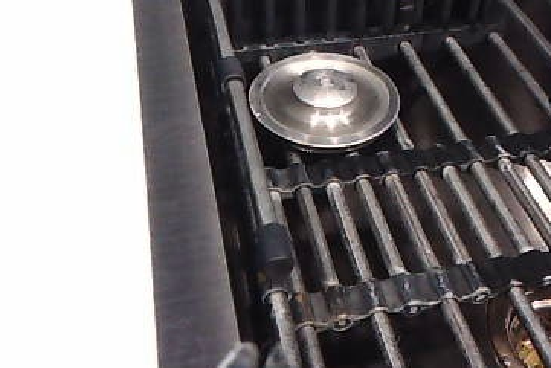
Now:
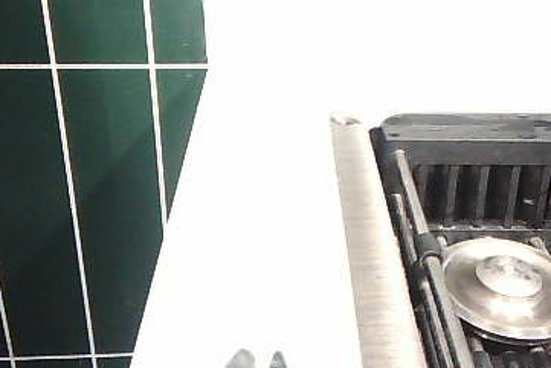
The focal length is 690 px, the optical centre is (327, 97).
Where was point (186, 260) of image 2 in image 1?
out of view
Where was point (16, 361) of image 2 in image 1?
out of view
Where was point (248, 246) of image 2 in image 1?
[28, 91]
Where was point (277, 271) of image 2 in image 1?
[60, 114]
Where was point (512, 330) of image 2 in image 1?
[328, 140]
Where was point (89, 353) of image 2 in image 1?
out of view
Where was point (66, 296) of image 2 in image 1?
out of view
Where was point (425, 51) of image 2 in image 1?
out of view
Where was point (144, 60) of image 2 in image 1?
out of view
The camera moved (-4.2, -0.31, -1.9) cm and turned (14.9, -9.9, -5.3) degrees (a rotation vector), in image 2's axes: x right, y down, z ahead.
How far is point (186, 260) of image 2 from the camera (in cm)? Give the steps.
In image 1: out of view, so can't triangulate
Depth by eye ~ 32.0 cm
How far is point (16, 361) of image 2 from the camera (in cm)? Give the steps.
In image 1: out of view, so can't triangulate
Depth by eye ~ 66.8 cm
